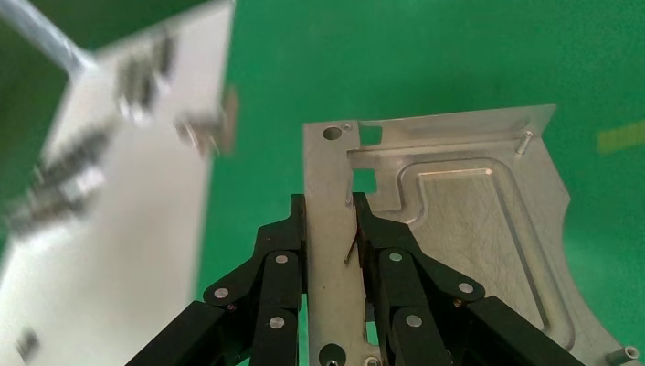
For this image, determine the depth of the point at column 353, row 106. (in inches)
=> around 14.7 inches
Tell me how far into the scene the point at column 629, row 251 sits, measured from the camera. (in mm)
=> around 257 millimetres
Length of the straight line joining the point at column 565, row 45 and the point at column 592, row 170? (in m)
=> around 0.115 metres
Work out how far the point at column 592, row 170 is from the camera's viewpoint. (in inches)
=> around 11.3 inches
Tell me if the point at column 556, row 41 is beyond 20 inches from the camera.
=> no
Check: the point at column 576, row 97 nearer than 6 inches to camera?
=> no
